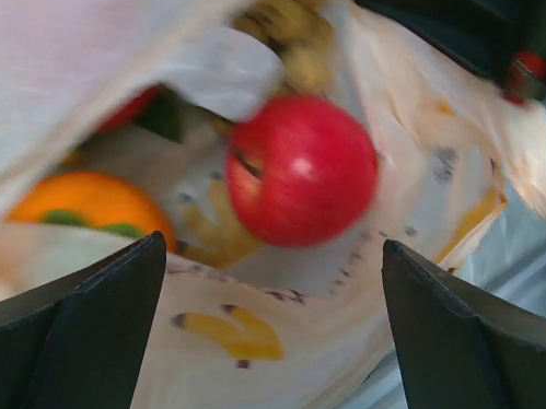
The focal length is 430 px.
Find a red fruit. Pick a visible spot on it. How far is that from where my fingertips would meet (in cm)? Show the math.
Where the fingertips would meet: at (272, 247), depth ~ 14.9 cm
Red fruit: at (301, 171), depth ~ 19.8 cm
Ahead = object depth - fingertip depth = 19.8 - 14.9 = 4.9 cm
Right of the fingertips ~ 1.1 cm
Down from the fingertips ~ -2.9 cm
Straight-line distance = sqrt(ahead**2 + right**2 + down**2) = sqrt(4.9**2 + 1.1**2 + (-2.9)**2) = 5.8 cm
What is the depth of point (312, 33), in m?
0.215
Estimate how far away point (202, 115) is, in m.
0.256
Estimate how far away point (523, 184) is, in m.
0.153
